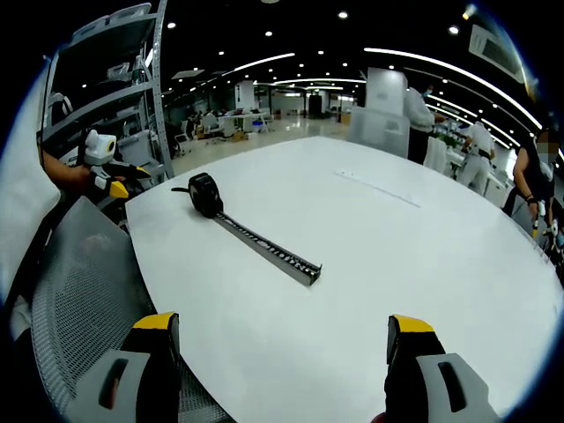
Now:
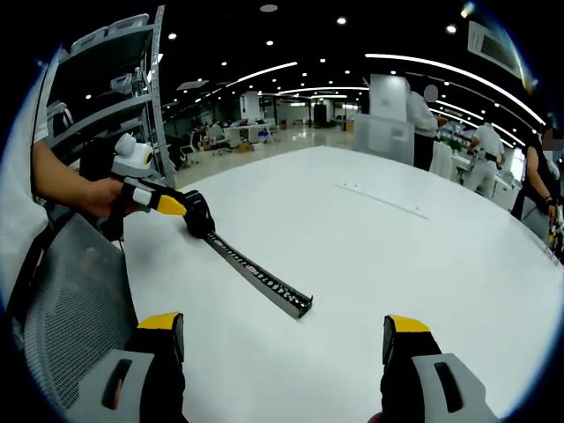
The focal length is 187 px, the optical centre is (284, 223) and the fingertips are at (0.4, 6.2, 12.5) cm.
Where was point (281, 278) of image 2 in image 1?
[291, 251]
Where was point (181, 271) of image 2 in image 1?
[190, 248]
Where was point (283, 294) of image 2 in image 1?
[294, 264]
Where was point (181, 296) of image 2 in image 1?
[193, 269]
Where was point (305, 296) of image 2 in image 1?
[314, 266]
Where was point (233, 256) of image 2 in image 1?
[243, 232]
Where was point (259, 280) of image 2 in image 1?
[271, 253]
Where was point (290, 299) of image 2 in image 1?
[301, 268]
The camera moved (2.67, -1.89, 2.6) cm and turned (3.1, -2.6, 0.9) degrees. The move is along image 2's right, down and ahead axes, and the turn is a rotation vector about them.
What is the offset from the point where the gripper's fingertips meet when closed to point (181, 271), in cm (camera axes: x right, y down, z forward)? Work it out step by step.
Same point in image 1: (190, 248)
Lens distortion: too large to triangulate
Depth by eye ≈ 26.3 cm
Right of the camera ≈ -16.5 cm
Down from the camera ≈ 7.8 cm
From the fingertips = (right, down, depth) - fingertips = (-16.5, 7.8, 26.3) - (0.4, 6.2, 12.5) = (-16.9, 1.6, 13.8) cm
Between the fingers? no
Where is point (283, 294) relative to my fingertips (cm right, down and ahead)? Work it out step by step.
Same point in image 1: (294, 264)
Lens distortion: small
Corrected for the turn = (294, 264) rotated by (-3.1, 2.6, -0.9) degrees = (303, 275)
Parallax in x = 303 - 283 = 20 px
Pixels from centre = 303 - 284 = 19 px
Depth = (focal length × move right - pixels from centre × move ahead) / parallax = (187 × 2.67 - 19 × 2.6) / 20 = (499.29 - 49.4) / 20 = 449.89 / 20 = 22.5 cm
Right of the camera ≈ -0.1 cm
Down from the camera ≈ 9.0 cm
From the fingertips = (right, down, depth) - fingertips = (-0.1, 9.0, 22.5) - (0.4, 6.2, 12.5) = (-0.5, 2.8, 10.0) cm
Between the fingers? no
